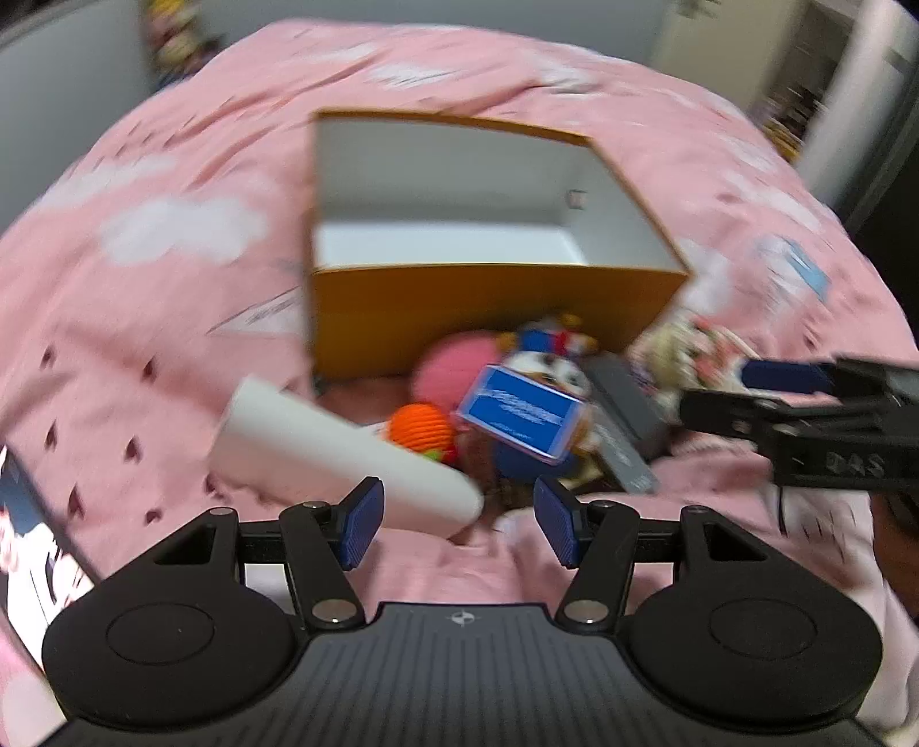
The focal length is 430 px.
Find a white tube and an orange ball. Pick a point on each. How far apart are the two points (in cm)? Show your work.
White tube: pixel (339, 460), depth: about 21.4 cm
Orange ball: pixel (423, 426), depth: about 26.8 cm
Offset in the image plane: about 4.1 cm
Depth offset = 26.8 - 21.4 = 5.4 cm
Total distance = sqrt(offset in the image plane^2 + depth offset^2) = sqrt(4.1^2 + 5.4^2) = 6.8 cm
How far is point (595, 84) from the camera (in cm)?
84.4
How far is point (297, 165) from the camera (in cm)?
38.0
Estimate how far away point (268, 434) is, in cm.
20.1
